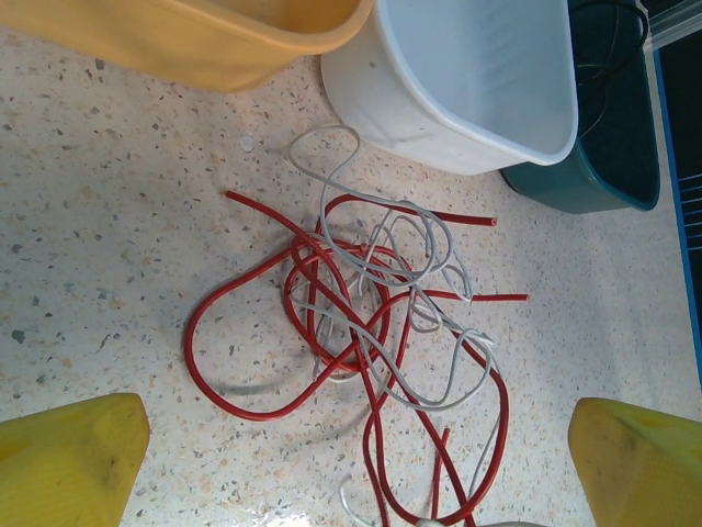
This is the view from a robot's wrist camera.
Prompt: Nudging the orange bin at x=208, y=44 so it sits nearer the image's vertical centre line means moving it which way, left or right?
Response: right

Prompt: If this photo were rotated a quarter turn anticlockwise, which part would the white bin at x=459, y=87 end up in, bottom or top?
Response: top

